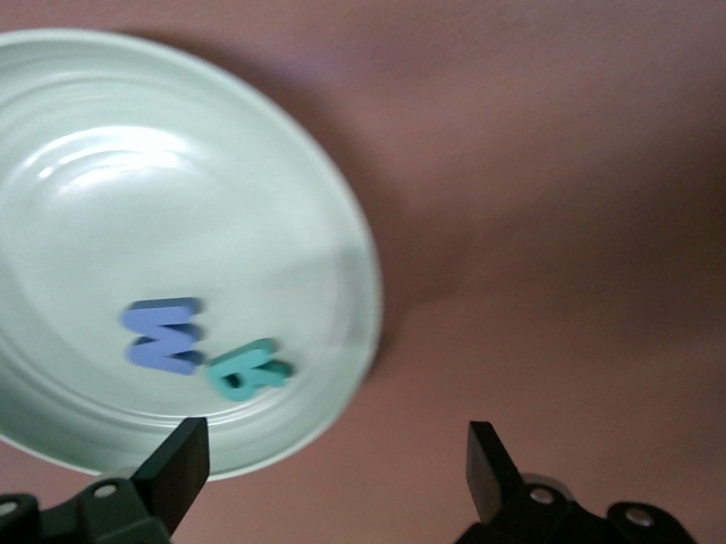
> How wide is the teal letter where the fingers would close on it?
0.032m
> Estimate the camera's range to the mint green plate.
0.175m
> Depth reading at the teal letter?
0.208m
